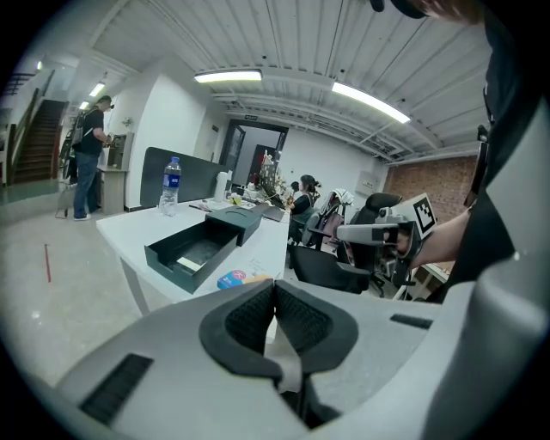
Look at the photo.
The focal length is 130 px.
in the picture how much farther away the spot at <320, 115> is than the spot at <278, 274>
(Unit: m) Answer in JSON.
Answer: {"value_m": 1.99}
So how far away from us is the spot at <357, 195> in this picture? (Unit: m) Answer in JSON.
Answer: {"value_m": 3.41}
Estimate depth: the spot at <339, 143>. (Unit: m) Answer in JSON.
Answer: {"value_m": 3.20}
